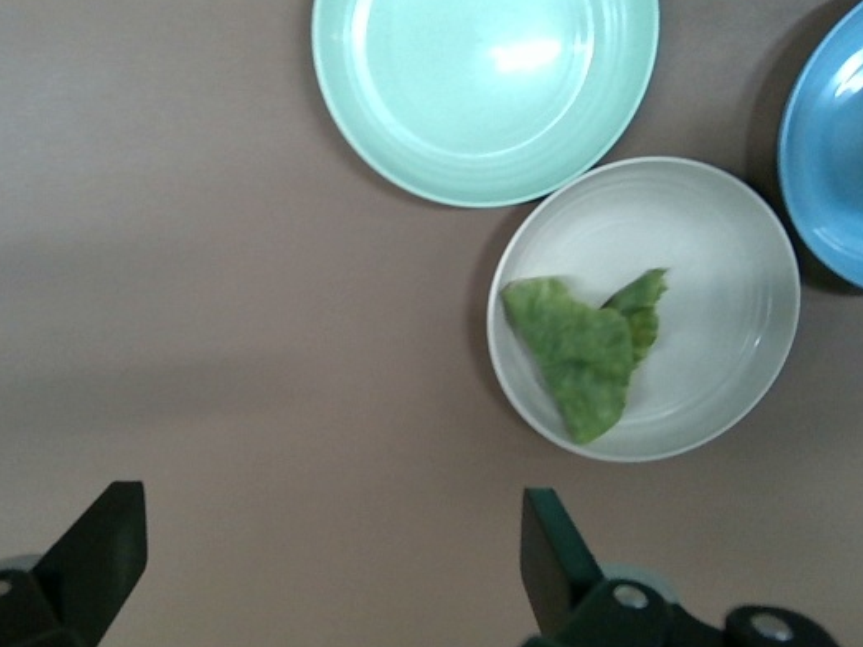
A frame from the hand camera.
If the end effector should aim straight at the beige plate at 733,286, what in-plane move is needed? Round it.
right by 24cm; up by 3cm

Determine whether the lettuce at 588,349 is within 60cm of the end-effector fingertips.
yes

